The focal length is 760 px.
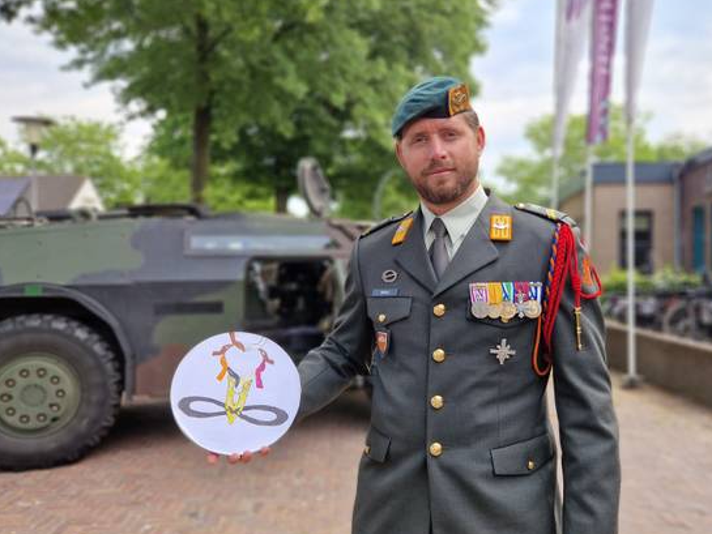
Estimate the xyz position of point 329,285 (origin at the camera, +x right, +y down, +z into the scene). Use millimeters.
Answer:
(-244, 174, 7222)

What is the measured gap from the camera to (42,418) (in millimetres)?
4197

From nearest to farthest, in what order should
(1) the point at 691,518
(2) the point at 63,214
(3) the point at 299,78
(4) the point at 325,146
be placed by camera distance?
(1) the point at 691,518 < (2) the point at 63,214 < (3) the point at 299,78 < (4) the point at 325,146

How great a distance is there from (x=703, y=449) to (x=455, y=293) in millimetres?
5127

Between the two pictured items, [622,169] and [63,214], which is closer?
[63,214]

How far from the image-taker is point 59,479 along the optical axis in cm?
256

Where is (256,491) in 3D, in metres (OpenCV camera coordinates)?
(-0.58, 1.33, 4.53)

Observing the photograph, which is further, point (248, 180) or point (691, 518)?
point (248, 180)

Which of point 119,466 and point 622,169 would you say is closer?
point 119,466

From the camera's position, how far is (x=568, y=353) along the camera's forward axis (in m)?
1.85

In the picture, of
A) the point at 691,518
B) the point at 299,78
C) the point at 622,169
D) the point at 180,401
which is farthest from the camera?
the point at 622,169

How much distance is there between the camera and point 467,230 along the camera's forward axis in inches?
78.5

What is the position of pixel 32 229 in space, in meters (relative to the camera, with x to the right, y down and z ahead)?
(-1.80, -0.21, 4.37)

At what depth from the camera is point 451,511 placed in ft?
6.10

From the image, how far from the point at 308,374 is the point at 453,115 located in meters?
0.79

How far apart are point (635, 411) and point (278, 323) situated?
3765 mm

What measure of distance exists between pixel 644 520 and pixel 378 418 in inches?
119

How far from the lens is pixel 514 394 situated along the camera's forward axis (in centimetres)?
189

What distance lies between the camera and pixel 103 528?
2.12 meters

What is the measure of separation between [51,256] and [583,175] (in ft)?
89.9

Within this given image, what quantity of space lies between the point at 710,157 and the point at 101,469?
20.7 meters

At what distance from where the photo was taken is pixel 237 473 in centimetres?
484

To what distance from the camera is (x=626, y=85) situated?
30.2ft
